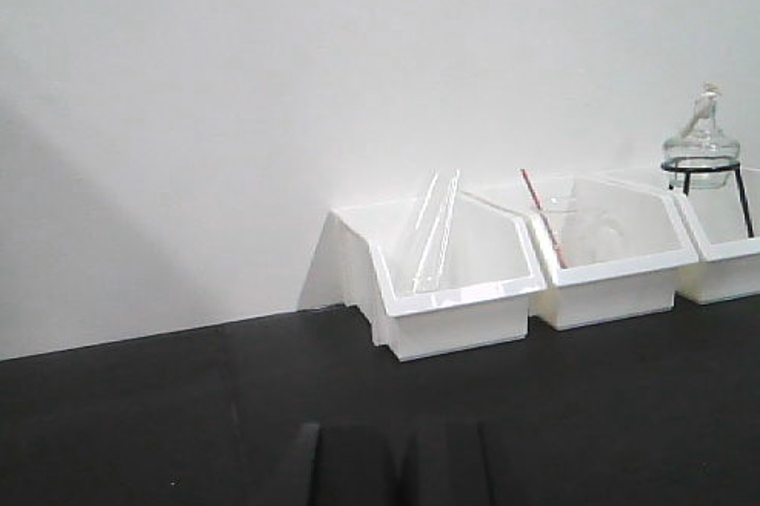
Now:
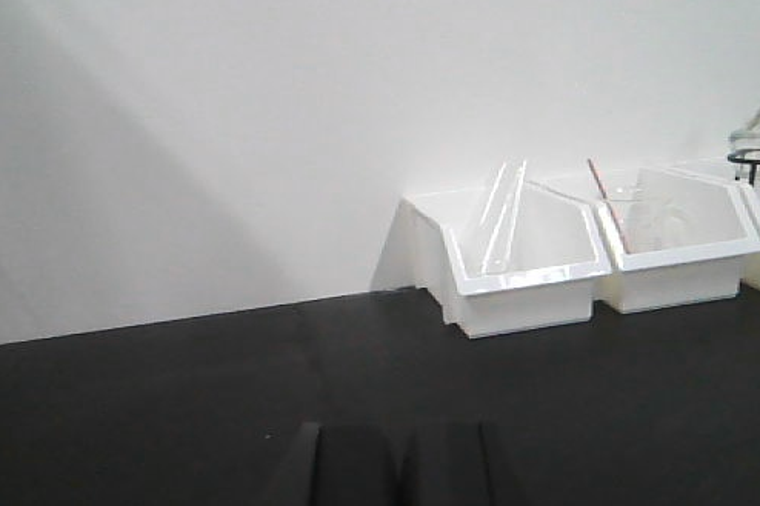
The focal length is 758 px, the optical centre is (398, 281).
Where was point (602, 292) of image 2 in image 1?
[537, 309]
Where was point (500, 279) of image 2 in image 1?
[431, 297]
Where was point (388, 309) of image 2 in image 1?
[316, 330]
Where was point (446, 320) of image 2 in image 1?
[376, 342]
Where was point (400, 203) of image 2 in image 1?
[328, 216]
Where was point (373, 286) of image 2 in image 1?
[300, 305]
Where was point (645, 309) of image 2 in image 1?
[581, 325]
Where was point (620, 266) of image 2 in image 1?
[555, 281]
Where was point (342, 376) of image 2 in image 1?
[262, 406]
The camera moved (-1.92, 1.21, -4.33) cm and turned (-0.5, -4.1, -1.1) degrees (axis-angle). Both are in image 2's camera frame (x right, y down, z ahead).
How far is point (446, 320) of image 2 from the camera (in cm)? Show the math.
In image 1: (376, 342)
Lens distortion: small
Without the rotation = (376, 342) rotated by (0.5, 4.1, 1.1) degrees = (429, 335)
Disparity in x = 429 − 446 = -17 px
Pixels from centre = 429 − 398 = 31 px
Depth = (focal length × move right − pixels from centre × move ahead) / disparity = (758 × (-1.92) − 31 × (-4.33)) / (-17) = (-1455.36 − (-134.23)) / (-17) = -1321.13 / (-17) = 77.7 cm
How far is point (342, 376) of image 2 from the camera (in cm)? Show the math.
In image 1: (262, 406)
Lens distortion: small
Without the rotation = (262, 406) rotated by (0.5, 4.1, 1.1) degrees = (315, 396)
Disparity in x = 315 − 342 = -27 px
Pixels from centre = 315 − 398 = -83 px
Depth = (focal length × move right − pixels from centre × move ahead) / disparity = (758 × (-1.92) − (-83) × (-4.33)) / (-27) = (-1455.36 − 359.39) / (-27) = -1814.75 / (-27) = 67.2 cm
